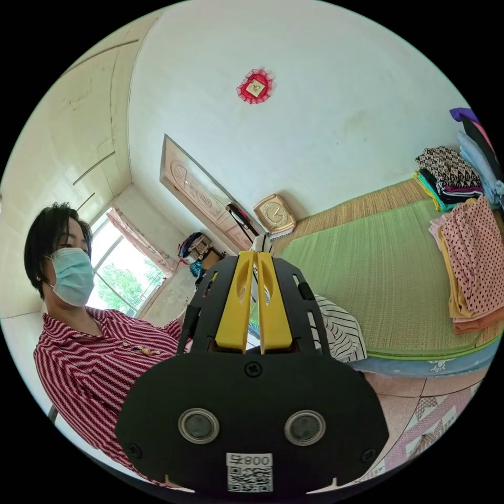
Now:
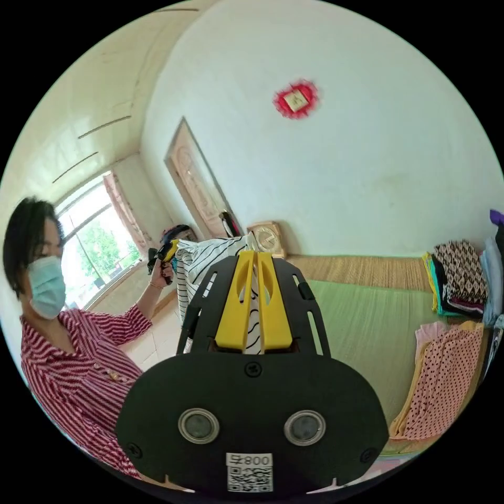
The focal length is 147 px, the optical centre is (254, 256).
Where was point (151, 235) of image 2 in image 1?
[168, 252]
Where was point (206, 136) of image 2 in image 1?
[193, 143]
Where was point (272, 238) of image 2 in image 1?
[278, 210]
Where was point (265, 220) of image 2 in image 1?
[268, 195]
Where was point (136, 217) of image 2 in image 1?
[149, 240]
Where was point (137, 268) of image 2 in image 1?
[163, 286]
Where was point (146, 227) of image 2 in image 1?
[161, 246]
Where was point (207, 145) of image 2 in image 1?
[196, 151]
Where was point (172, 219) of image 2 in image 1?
[183, 232]
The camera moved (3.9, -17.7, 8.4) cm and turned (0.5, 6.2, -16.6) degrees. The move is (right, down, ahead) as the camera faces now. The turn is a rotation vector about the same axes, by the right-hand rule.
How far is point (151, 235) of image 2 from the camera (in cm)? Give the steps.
In image 1: (168, 252)
Lens distortion: too large to triangulate
Estimated depth ≈ 234.3 cm
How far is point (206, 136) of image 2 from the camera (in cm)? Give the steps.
In image 1: (193, 143)
Lens distortion: too large to triangulate
Estimated depth ≈ 94.5 cm
